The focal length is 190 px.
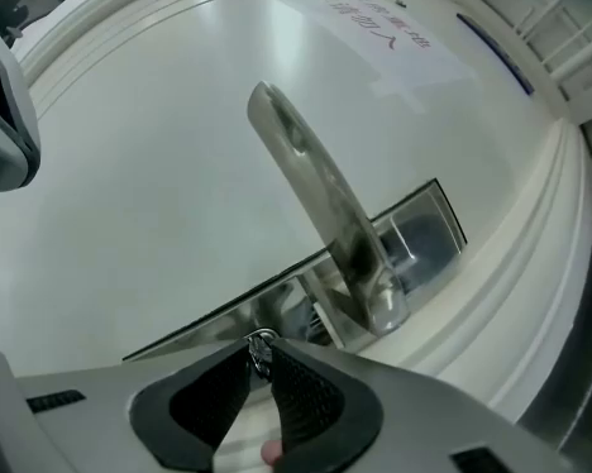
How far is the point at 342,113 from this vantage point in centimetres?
16.0

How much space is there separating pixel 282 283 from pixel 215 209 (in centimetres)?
7.5

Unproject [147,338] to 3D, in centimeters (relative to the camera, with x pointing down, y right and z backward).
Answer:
(8.4, -11.9, -11.4)

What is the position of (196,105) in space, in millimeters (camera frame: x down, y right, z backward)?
(-127, -89, -146)

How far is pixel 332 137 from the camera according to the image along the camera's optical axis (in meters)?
0.155

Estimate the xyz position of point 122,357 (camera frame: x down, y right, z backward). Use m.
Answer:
(0.108, -0.149, -0.106)

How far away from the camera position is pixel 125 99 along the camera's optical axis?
0.137 m

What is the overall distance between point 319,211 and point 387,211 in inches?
3.72

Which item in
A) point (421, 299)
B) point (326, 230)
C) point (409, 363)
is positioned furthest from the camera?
point (421, 299)

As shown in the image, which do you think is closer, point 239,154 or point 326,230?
point 326,230

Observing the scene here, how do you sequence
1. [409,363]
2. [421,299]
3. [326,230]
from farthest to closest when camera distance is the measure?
[421,299], [409,363], [326,230]

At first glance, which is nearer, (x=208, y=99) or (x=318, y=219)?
(x=318, y=219)

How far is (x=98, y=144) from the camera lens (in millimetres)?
127

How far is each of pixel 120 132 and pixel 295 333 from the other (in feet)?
0.826

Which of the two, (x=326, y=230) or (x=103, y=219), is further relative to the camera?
(x=103, y=219)

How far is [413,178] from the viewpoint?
0.158 metres

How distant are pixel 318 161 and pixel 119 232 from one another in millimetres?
170

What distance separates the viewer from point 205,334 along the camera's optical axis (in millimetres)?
118

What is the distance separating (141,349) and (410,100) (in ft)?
1.167

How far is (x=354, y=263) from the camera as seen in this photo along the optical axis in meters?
0.077

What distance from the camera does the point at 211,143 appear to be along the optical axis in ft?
0.468

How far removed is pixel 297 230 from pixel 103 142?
225 mm

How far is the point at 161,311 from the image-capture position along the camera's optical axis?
0.119 metres
